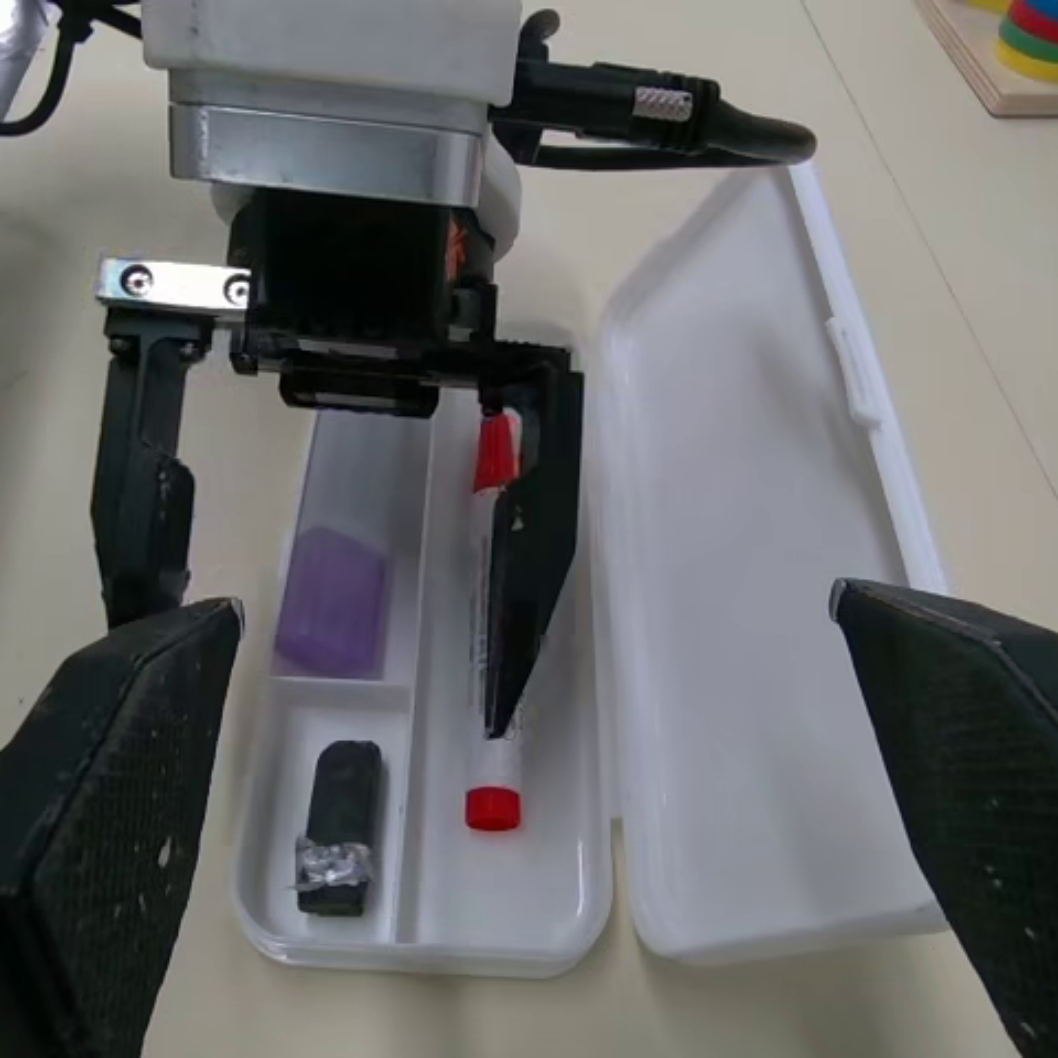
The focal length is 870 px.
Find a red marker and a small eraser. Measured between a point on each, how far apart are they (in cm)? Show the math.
Red marker: at (494, 772), depth ≈ 21.4 cm
Small eraser: at (342, 818), depth ≈ 20.6 cm
Gap in the image plane ≈ 3.8 cm
Depth gap = 21.4 - 20.6 = 0.8 cm
Total distance = sqrt(gap in the image plane^2 + depth gap^2) = sqrt(3.8^2 + 0.8^2) = 3.9 cm
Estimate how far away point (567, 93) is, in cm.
15.5
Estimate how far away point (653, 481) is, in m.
0.242
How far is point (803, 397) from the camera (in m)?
0.189
